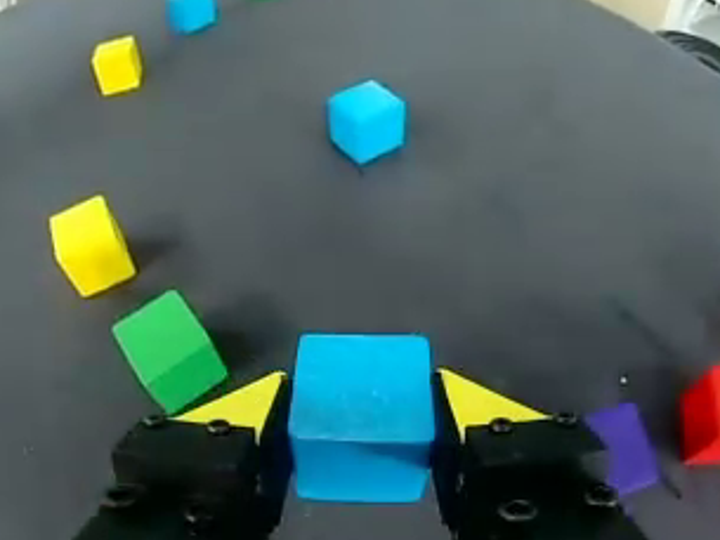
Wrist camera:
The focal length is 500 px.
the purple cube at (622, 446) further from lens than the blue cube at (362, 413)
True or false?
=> True.
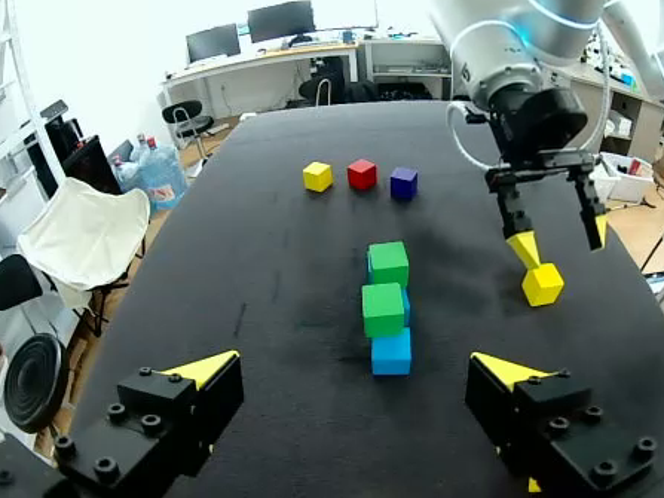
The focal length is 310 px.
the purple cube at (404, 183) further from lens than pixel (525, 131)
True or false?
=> True.
